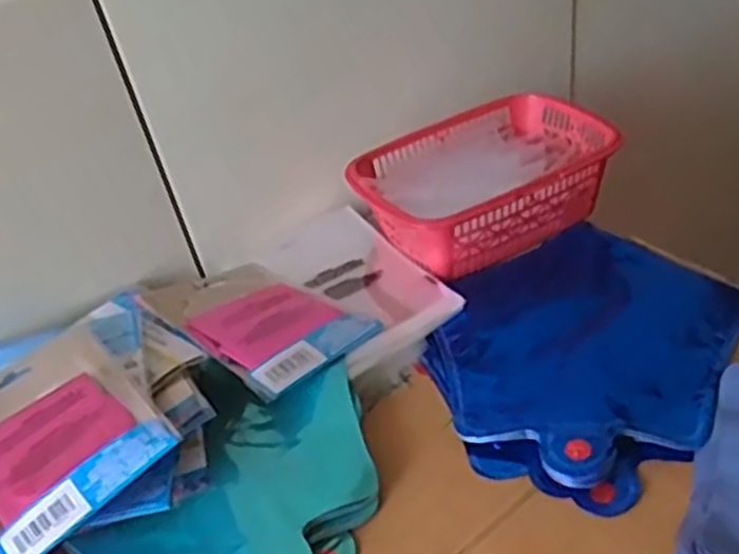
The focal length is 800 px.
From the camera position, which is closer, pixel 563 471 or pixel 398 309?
pixel 563 471

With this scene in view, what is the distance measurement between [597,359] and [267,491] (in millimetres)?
240

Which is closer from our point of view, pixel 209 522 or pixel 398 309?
pixel 209 522

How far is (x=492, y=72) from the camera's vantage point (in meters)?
0.838

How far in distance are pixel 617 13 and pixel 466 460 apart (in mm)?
1130

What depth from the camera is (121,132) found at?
70.6 cm

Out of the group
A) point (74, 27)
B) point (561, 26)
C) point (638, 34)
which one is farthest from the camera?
point (638, 34)

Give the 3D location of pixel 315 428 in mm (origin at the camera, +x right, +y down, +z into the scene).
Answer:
(-37, 104, 546)

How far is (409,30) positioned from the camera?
771 millimetres

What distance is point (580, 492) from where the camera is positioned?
48.2 centimetres

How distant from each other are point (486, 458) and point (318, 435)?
11.4cm

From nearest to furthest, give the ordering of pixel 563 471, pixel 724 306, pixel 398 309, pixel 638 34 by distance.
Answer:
pixel 563 471 < pixel 724 306 < pixel 398 309 < pixel 638 34

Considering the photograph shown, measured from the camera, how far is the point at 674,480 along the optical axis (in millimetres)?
482

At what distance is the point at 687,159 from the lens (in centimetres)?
150.6

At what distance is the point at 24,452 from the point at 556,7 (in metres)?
0.656

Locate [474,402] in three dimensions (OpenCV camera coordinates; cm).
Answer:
(7.3, 8.8, 54.9)

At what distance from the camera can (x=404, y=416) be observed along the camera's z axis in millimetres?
560

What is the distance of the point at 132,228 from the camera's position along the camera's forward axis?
2.393 ft

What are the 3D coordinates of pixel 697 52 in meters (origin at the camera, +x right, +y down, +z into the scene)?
(0.555, -0.379, 1.354)

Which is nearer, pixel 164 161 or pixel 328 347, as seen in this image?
pixel 328 347

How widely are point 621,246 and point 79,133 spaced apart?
1.519ft

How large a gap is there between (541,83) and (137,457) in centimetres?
59.6

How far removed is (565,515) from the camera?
47.7cm
